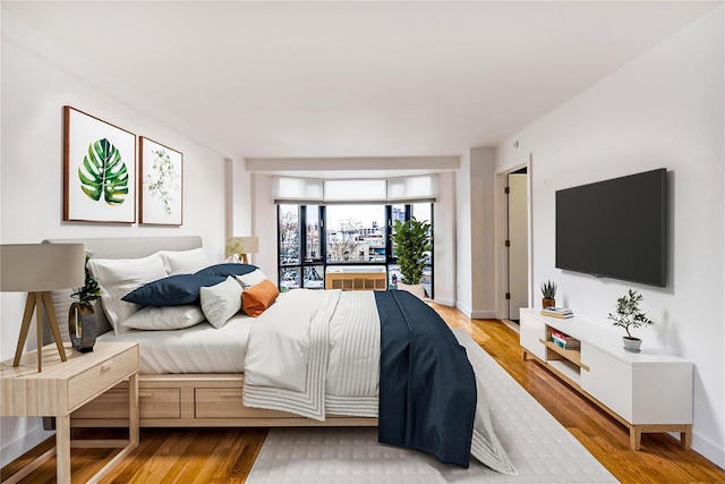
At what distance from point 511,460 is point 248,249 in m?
4.06

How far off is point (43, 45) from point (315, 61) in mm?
1655

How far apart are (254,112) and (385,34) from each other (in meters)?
1.90

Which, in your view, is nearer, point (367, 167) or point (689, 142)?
point (689, 142)

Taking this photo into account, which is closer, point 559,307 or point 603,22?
point 603,22

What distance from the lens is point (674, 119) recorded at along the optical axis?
235 centimetres

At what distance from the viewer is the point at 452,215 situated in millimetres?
6383

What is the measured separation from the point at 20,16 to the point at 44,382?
200 cm

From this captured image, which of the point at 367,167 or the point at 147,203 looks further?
the point at 367,167

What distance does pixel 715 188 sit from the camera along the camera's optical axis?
6.85 feet

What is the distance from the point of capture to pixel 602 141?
3.04 meters

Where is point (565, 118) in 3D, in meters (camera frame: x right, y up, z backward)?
(1.94, 1.18, -3.58)

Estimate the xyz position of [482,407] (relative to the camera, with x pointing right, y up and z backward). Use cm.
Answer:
(66, -92, -208)

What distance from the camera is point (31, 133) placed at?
224cm

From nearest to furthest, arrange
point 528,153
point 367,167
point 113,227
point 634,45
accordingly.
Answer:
1. point 634,45
2. point 113,227
3. point 528,153
4. point 367,167

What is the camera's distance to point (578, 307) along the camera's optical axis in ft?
11.0

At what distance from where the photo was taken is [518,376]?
3.26 meters

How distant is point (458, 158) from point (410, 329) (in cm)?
418

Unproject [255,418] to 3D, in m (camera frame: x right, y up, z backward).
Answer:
(-0.65, -1.08, -2.29)

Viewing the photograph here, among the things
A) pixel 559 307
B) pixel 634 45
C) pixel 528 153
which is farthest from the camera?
pixel 528 153

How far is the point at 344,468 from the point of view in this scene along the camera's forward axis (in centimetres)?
200

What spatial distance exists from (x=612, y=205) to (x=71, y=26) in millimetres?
3795

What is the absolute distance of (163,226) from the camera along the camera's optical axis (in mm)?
3662
